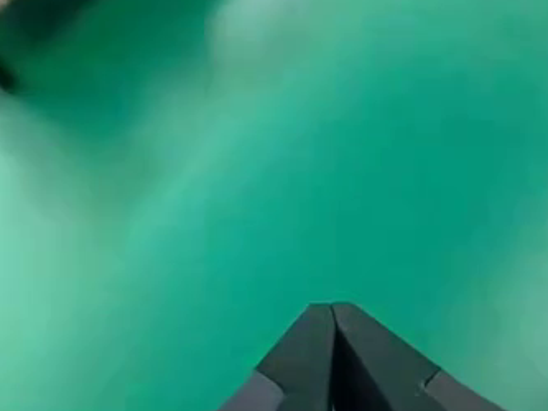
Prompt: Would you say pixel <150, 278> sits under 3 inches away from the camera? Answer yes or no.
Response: No

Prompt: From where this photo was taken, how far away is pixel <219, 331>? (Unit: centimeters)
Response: About 16.7 centimeters

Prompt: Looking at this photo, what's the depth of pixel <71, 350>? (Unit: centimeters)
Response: About 17.7 centimeters

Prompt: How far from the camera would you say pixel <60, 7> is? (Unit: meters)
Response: About 0.271 meters

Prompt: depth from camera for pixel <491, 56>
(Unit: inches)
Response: About 7.5 inches

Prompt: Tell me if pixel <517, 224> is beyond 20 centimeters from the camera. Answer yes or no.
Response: No

